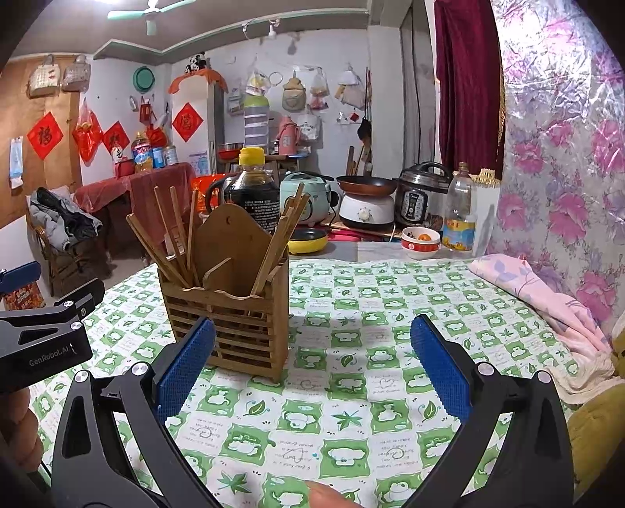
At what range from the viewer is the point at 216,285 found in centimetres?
24.7

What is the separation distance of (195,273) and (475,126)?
3.247 feet

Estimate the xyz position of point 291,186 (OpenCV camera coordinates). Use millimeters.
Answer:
(-83, -251, 928)

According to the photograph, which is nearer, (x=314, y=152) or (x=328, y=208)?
(x=328, y=208)

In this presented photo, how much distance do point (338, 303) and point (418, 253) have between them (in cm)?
32.6

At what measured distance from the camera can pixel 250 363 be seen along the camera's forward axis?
25.4cm

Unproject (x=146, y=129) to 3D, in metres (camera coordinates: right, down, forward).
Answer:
(-2.053, -1.495, 2.167)

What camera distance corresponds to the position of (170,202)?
1.758m

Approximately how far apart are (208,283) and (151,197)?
1748mm

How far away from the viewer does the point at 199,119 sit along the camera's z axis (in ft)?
6.650

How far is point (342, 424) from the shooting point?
0.197m

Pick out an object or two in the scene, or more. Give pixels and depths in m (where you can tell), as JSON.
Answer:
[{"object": "yellow cap", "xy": [252, 156], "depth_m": 0.280}, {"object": "pink cloth", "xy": [547, 305]}, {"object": "holder", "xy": [231, 313], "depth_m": 0.239}, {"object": "black pressure cooker", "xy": [424, 195], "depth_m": 0.823}]

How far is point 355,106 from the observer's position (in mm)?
2075

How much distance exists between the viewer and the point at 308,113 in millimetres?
2173

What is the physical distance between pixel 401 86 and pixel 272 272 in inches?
93.20

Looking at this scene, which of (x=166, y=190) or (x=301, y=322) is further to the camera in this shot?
(x=166, y=190)

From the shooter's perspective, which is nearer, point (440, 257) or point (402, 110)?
point (440, 257)

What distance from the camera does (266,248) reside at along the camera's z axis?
27.2 centimetres
